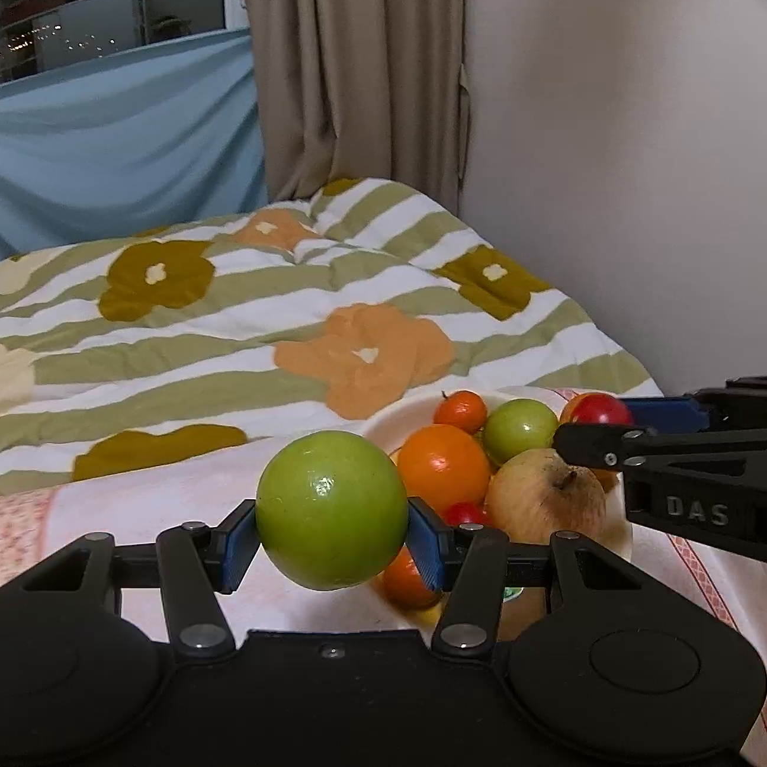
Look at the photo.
A grasp on the green apple at (332, 498) requires a jaw opening of about 1.8 inches.
Between the brownish pear and the green apple at (332, 498), the lens is nearest to the green apple.
